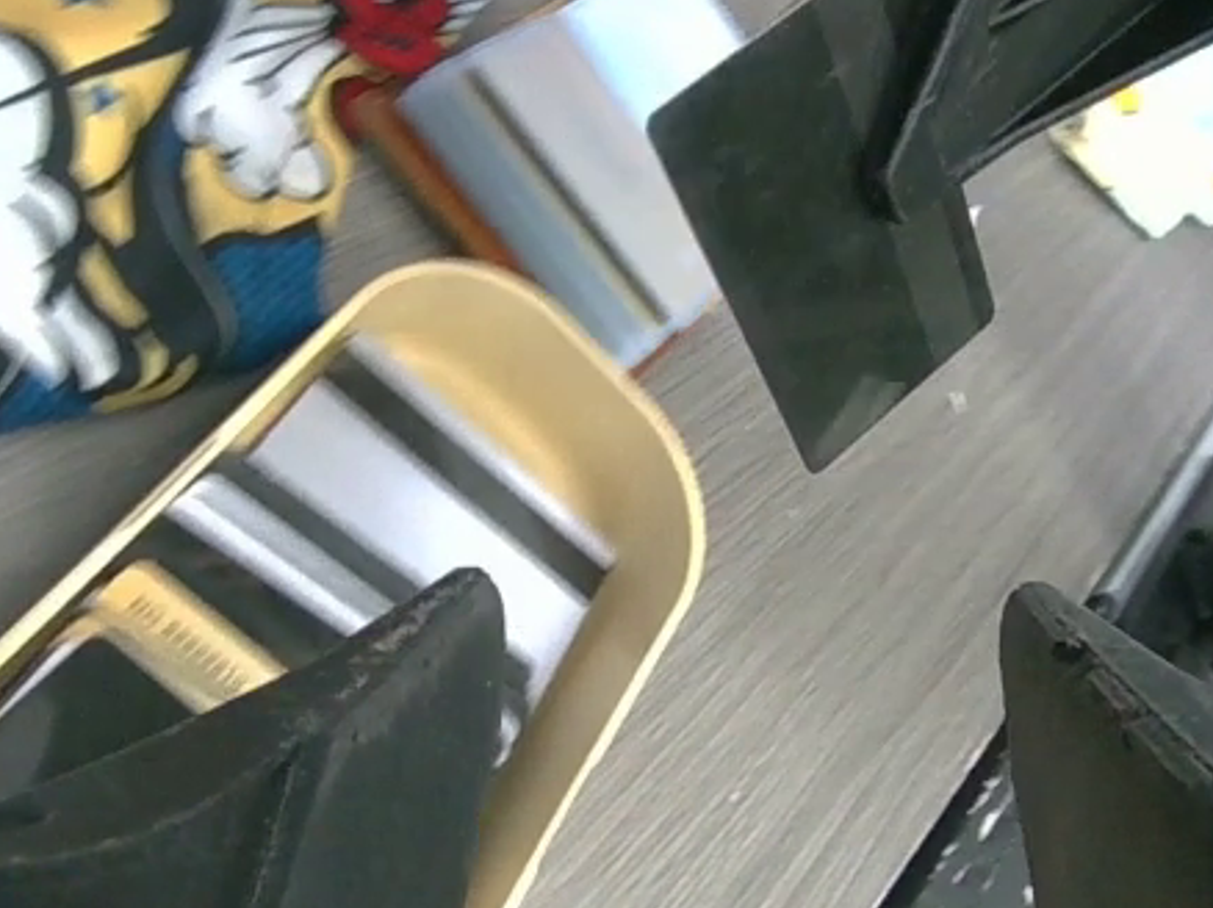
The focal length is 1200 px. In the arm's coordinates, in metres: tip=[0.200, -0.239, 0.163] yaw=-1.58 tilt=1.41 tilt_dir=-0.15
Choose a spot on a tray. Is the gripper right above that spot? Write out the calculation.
Tray: at (469, 325)
Where the gripper would land: (282, 793)
Gap right in the picture ≈ 0.013 m
Gap up in the picture ≈ 0.107 m
Picture right, in the arm's axes = (cos(yaw), sin(yaw)) = (cos(-1.58), sin(-1.58)) = (-0.009, -1.000)
Picture up, in the arm's axes = (-sin(yaw), cos(yaw)) = (1.000, -0.009)
Move = gap right * picture right + gap up * picture up = 0.013 * (-0.009, -1.000) + 0.107 * (1.000, -0.009) = (0.107, -0.014) m
Goal = tip + move = (0.200, -0.239) + (0.107, -0.014) = (0.307, -0.253) m
Distance to move = sqrt(0.107^2 + (-0.014)^2) = 0.108 m
Lined up (within 0.02 m)? 0.108 >= 0.02, so no
